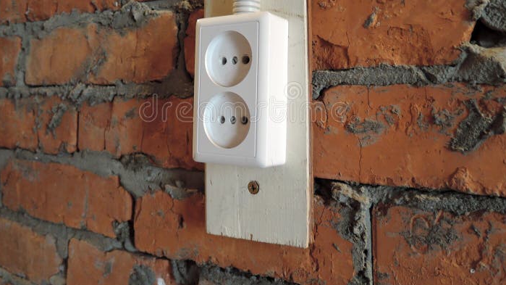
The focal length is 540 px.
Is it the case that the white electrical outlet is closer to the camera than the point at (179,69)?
yes
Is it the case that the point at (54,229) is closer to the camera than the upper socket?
no
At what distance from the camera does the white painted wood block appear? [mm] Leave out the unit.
383
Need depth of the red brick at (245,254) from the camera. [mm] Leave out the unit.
418
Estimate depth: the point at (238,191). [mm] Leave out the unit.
399
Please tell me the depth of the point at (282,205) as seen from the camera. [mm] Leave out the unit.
382
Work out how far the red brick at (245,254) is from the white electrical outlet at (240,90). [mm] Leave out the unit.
134
